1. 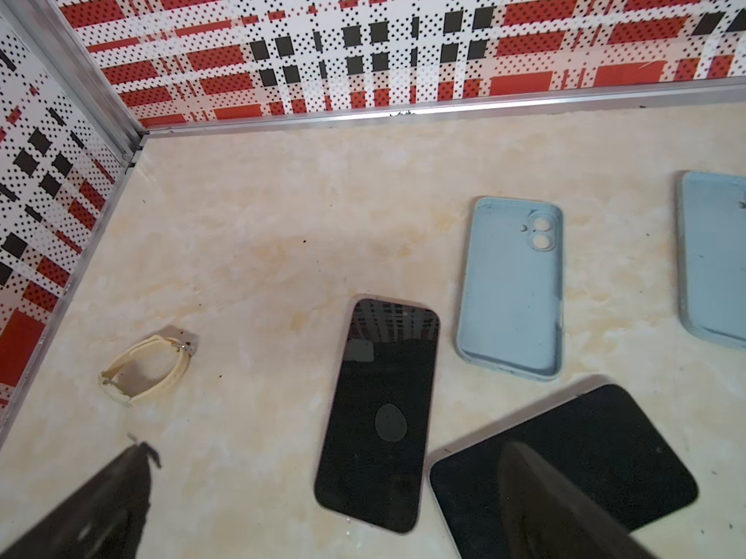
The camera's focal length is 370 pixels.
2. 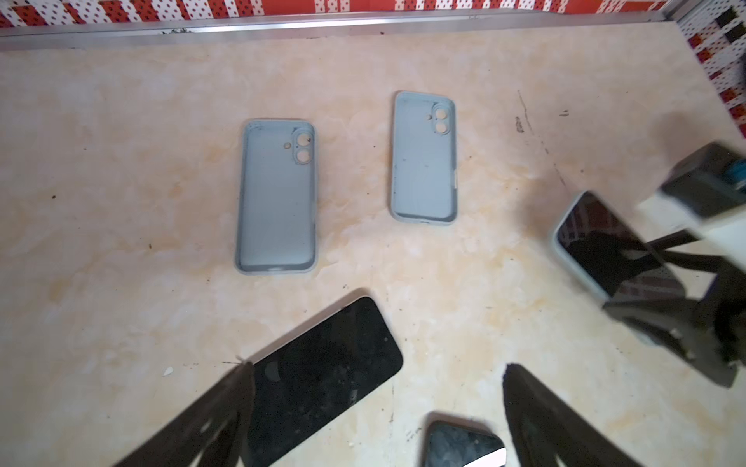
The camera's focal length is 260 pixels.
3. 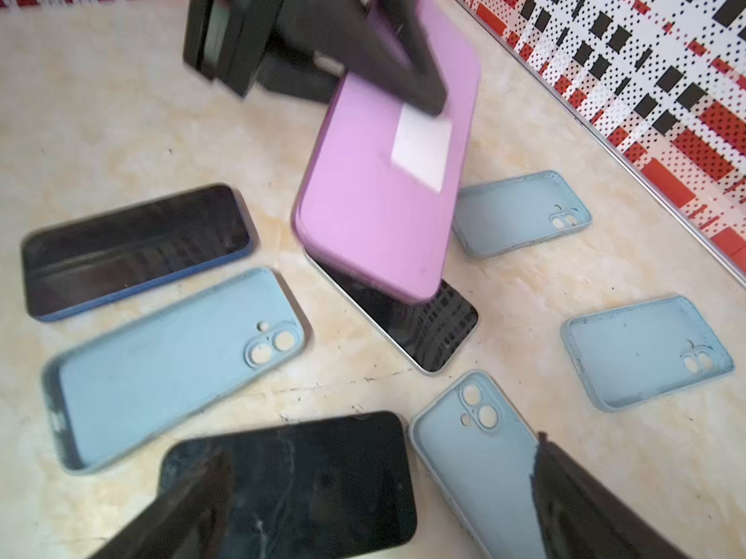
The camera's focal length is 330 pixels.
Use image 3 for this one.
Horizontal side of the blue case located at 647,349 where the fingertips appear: left
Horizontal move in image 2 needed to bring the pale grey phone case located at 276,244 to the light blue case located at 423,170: right.
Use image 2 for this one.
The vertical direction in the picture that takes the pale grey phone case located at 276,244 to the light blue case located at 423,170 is up.
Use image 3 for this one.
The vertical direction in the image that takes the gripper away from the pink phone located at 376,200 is down.
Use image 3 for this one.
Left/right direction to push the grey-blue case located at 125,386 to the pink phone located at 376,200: right.
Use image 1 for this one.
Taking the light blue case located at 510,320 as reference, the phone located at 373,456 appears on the left side in the photo.
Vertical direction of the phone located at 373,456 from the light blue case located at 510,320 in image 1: down
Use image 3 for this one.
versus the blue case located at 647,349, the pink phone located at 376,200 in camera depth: closer
